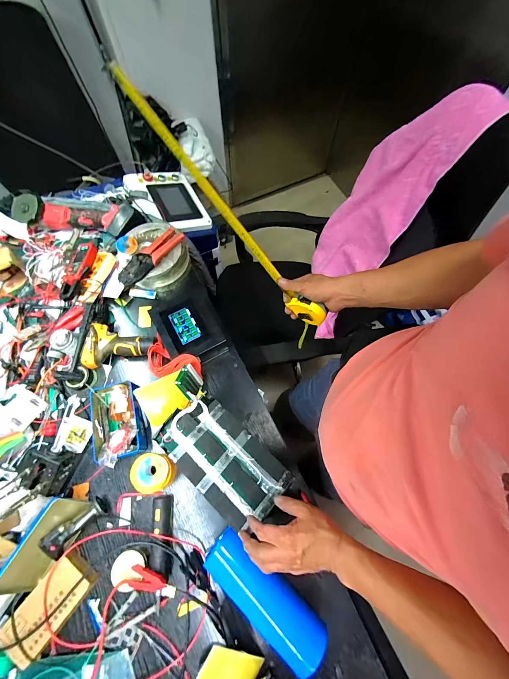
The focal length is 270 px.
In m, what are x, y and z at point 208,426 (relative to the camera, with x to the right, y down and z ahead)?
(-0.097, 0.185, 0.579)

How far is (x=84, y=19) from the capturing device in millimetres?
1158

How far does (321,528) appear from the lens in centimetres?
42.6

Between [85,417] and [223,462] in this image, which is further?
[85,417]

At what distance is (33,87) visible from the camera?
1178 millimetres

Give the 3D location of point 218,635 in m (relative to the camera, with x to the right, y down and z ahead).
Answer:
(-0.072, 0.585, 0.536)

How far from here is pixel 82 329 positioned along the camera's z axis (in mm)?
707

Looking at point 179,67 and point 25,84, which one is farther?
point 179,67

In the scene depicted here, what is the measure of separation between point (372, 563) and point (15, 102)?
200.3 centimetres

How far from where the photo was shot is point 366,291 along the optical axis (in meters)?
0.509

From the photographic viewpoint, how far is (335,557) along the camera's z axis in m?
0.407

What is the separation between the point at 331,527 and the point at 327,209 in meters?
2.085

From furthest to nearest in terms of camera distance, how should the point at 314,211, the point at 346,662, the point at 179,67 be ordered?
the point at 314,211 > the point at 179,67 > the point at 346,662

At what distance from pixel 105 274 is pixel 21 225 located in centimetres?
40.3

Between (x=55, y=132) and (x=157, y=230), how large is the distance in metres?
1.090

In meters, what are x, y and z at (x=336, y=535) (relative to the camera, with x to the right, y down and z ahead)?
(0.127, 0.303, 0.421)

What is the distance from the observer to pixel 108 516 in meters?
0.608

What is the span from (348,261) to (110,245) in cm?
79.4

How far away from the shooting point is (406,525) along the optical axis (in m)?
0.267

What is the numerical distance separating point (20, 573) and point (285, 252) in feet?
6.955

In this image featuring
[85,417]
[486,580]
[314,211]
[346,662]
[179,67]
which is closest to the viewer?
[486,580]

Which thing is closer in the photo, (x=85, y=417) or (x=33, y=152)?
(x=85, y=417)

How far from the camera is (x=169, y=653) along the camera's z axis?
51.8cm
